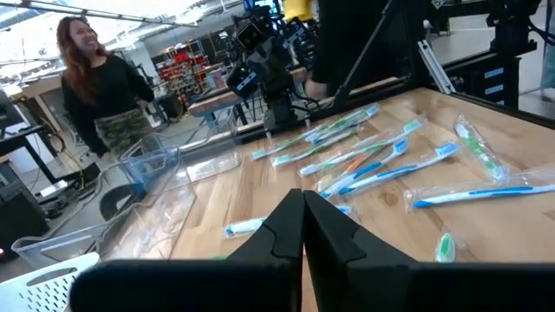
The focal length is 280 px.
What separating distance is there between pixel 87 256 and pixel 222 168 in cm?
41.3

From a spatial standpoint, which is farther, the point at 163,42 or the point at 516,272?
the point at 163,42

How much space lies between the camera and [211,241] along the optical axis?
1.523ft

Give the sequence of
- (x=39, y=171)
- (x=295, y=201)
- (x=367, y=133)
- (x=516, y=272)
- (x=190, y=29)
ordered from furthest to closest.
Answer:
1. (x=190, y=29)
2. (x=39, y=171)
3. (x=367, y=133)
4. (x=295, y=201)
5. (x=516, y=272)

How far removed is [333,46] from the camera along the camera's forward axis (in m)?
0.94

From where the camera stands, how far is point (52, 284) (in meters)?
0.35

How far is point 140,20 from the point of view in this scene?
15.033 ft

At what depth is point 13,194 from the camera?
3.15 m

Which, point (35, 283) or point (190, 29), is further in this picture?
point (190, 29)

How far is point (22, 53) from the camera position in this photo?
395.3 cm

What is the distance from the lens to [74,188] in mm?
3720

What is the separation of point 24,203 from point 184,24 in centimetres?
341.9

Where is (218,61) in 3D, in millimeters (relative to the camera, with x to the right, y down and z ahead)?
(-1062, -1712, 4925)

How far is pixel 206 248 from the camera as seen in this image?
1.479 feet

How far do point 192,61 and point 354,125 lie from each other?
15.583ft

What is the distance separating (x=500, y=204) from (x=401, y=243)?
0.13m

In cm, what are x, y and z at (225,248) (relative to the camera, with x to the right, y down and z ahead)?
(-8.4, 13.8, 43.5)

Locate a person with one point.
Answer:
(103, 95)
